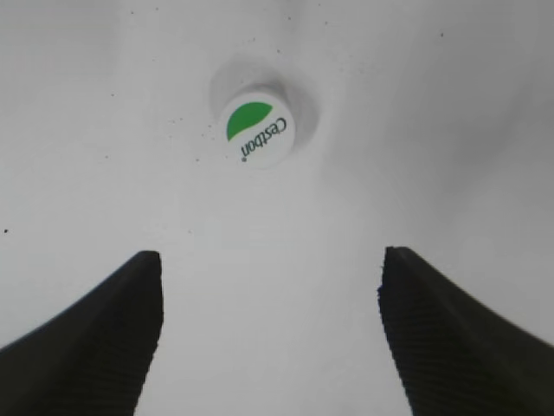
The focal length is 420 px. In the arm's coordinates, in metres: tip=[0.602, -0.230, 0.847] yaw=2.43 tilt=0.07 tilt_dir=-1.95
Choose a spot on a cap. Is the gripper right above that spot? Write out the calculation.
Cap: at (255, 130)
Where the gripper would land: (275, 205)
Offset right in the picture ≈ -0.006 m
Offset up in the picture ≈ 0.034 m
Picture right, in the arm's axes = (cos(yaw), sin(yaw)) = (cos(2.43), sin(2.43)) = (-0.757, 0.653)
Picture up, in the arm's axes = (-sin(yaw), cos(yaw)) = (-0.653, -0.757)
Move = offset right × picture right + offset up × picture up = -0.006 × (-0.757, 0.653) + 0.034 × (-0.653, -0.757) = (-0.018, -0.030) m
Target = tip + move = (0.602, -0.230) + (-0.018, -0.030) = (0.584, -0.260) m
Length of the move = √((-0.018)² + (-0.030)²) = 0.035 m
Lined up (within 0.02 m)? 0.035 ≥ 0.02, so no
